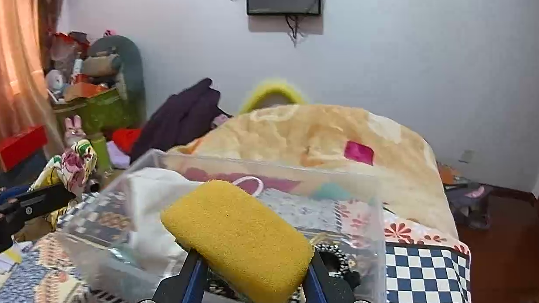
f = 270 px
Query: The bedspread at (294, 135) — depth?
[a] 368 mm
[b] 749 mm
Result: b
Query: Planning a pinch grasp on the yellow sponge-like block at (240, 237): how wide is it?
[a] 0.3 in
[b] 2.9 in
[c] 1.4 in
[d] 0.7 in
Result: c
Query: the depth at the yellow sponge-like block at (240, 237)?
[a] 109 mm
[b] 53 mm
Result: a
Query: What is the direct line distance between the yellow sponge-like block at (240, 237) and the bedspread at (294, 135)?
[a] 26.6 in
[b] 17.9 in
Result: a
